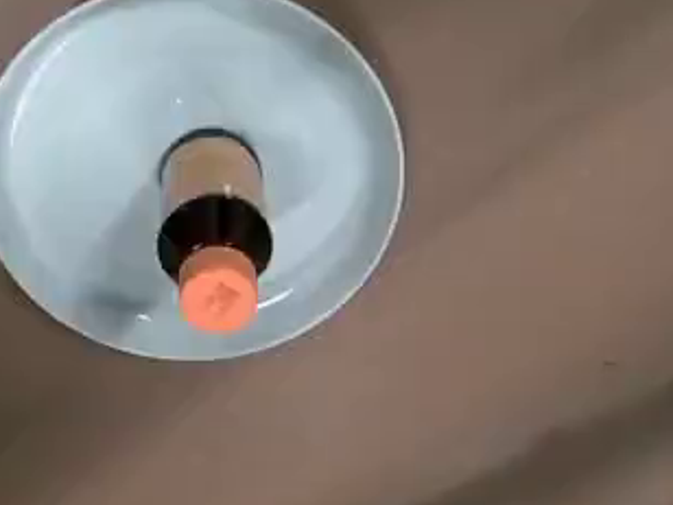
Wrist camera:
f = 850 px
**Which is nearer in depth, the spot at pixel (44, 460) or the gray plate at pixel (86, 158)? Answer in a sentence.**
The nearer to the camera, of the spot at pixel (44, 460) and the gray plate at pixel (86, 158), is the gray plate at pixel (86, 158).

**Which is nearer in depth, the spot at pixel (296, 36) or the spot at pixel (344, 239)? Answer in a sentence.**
The nearer to the camera, of the spot at pixel (296, 36) and the spot at pixel (344, 239), is the spot at pixel (296, 36).

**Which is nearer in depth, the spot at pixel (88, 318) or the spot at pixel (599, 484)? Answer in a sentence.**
The nearer to the camera, of the spot at pixel (88, 318) and the spot at pixel (599, 484), is the spot at pixel (88, 318).

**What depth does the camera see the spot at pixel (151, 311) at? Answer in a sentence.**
From the lens, the spot at pixel (151, 311) is about 41.4 cm away.

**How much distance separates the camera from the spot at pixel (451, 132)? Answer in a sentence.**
The estimated depth of the spot at pixel (451, 132) from the camera is 39.2 cm.

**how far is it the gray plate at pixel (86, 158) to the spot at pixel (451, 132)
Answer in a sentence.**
Taking depth into account, the gray plate at pixel (86, 158) and the spot at pixel (451, 132) are 16.1 cm apart.

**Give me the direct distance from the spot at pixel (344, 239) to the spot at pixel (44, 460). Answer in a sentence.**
The distance of the spot at pixel (344, 239) from the spot at pixel (44, 460) is about 22.5 cm.

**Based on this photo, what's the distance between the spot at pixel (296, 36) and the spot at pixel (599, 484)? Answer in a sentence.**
The vector from the spot at pixel (296, 36) to the spot at pixel (599, 484) has a length of 36.0 cm.

